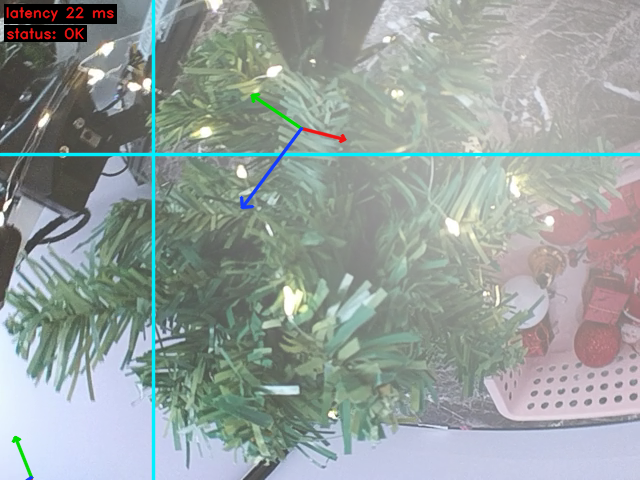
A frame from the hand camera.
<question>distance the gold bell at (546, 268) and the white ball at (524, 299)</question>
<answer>3.3 cm</answer>
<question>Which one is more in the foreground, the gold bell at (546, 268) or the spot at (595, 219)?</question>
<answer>the spot at (595, 219)</answer>
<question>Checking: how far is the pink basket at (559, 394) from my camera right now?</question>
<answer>25.4 cm</answer>
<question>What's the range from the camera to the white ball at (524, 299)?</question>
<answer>25.9 cm</answer>
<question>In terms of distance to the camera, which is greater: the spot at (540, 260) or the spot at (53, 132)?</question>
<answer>the spot at (540, 260)</answer>
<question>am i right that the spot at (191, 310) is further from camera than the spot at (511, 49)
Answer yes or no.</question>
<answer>no</answer>
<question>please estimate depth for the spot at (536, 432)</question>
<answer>38.8 cm</answer>
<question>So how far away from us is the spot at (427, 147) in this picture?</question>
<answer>9.3 cm</answer>
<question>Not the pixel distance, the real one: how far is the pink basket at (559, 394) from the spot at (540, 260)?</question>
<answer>13.6 cm</answer>
